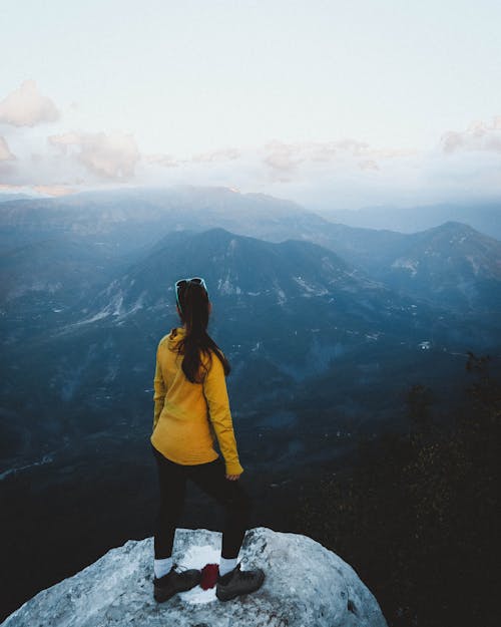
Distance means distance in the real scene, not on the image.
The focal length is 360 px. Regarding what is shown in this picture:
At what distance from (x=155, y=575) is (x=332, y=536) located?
85.4 ft

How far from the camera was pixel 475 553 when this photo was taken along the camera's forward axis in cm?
1603

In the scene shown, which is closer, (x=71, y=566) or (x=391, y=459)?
(x=391, y=459)

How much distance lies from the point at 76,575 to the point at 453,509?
20463mm

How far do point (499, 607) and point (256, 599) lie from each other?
15.8m

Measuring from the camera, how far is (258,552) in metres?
5.38

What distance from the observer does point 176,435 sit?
3857 mm

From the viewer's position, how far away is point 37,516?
218ft

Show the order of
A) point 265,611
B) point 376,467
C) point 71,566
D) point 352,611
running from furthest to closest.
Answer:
1. point 71,566
2. point 376,467
3. point 352,611
4. point 265,611

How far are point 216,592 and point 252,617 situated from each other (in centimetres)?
49

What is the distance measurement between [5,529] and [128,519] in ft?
69.8

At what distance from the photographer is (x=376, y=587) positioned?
774 inches

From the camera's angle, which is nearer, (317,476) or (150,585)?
(150,585)

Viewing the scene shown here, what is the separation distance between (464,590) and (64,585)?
682 inches

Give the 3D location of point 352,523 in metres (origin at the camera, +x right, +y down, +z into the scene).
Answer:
(7.59, 15.62, 27.02)

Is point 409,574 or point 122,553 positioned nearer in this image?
point 122,553

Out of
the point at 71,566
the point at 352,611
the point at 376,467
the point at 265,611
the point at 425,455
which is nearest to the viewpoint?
the point at 265,611

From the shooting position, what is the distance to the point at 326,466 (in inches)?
2908

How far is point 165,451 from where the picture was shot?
394 centimetres

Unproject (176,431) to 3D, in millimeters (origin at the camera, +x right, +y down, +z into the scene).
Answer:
(-784, 1259, 3857)

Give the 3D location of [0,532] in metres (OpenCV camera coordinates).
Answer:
(-42.62, 37.24, 61.75)

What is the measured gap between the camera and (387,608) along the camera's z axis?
17.6 m

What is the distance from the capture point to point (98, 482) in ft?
249
